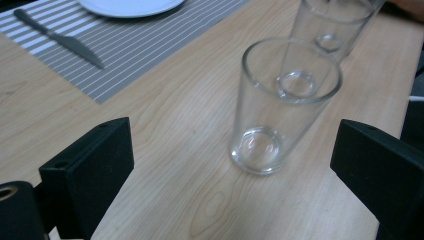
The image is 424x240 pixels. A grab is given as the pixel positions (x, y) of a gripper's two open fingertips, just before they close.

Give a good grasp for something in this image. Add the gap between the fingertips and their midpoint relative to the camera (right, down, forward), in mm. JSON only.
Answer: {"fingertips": [[226, 75], [338, 115]], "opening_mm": 87, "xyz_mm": [50, -20, 164]}

